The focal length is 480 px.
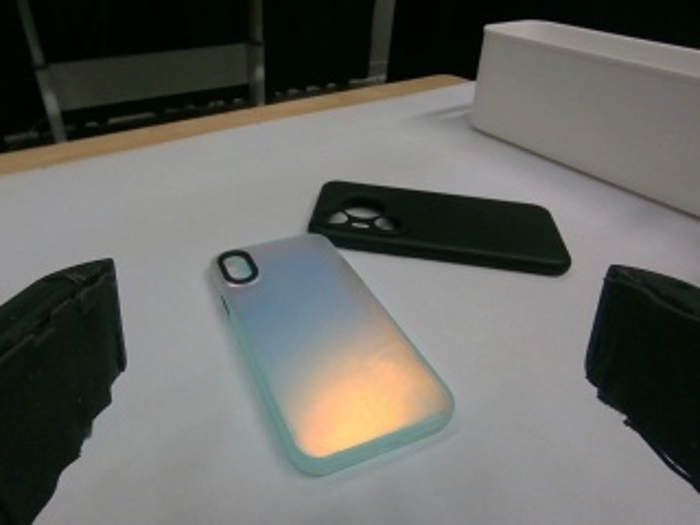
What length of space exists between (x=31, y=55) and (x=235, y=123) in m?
1.276

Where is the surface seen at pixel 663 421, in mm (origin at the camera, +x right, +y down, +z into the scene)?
(50, 25, 80)

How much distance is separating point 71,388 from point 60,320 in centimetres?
1.1

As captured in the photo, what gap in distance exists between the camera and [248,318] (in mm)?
241

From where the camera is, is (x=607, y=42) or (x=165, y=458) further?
(x=607, y=42)

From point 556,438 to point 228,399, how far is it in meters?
0.139

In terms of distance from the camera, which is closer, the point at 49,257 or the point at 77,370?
the point at 77,370

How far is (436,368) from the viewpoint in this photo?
0.229 metres

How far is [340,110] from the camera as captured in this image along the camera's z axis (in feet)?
1.712

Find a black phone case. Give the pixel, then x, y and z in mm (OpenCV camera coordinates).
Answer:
(442, 226), at (60, -24, 318)

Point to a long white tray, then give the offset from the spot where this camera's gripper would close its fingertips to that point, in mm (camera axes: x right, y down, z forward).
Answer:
[631, 103], offset (213, -129, 265)

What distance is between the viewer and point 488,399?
0.714 ft

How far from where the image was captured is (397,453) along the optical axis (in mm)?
190

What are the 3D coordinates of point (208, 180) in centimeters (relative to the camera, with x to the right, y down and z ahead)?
(-11.1, -6.4, 36.5)

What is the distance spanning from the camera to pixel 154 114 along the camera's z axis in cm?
204.6

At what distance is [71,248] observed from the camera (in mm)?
280

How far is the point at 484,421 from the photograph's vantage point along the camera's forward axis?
207mm

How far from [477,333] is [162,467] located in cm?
16.2

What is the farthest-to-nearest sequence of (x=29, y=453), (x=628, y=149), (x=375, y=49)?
(x=375, y=49) > (x=628, y=149) > (x=29, y=453)

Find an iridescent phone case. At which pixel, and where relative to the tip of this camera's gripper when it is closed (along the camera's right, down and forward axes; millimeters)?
(329, 351), offset (-10, 35, 115)
